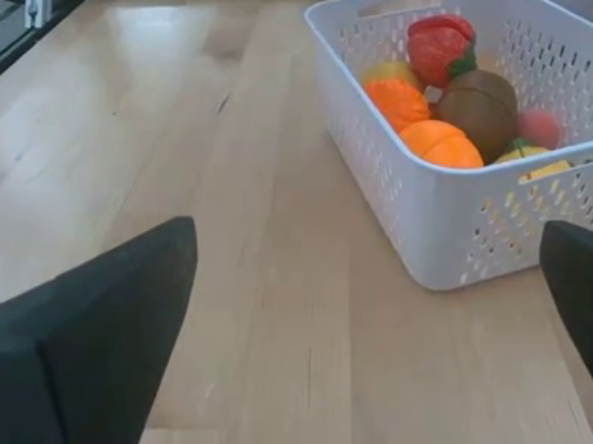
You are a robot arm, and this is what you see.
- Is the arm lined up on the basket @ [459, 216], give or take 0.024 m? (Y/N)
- N
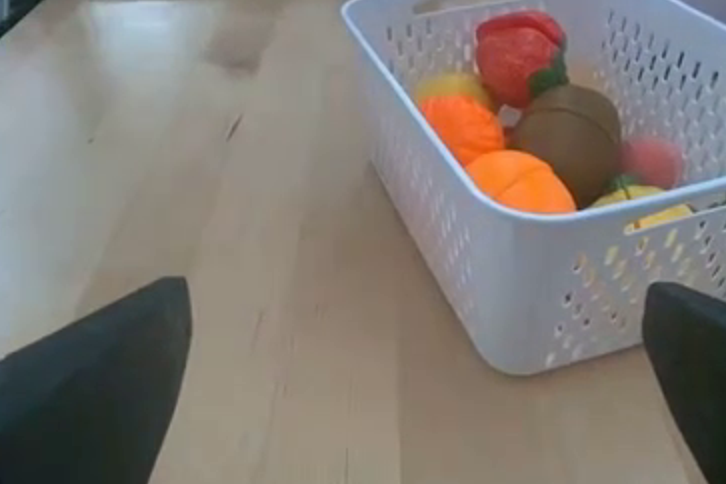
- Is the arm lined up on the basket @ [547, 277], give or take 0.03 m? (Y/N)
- N
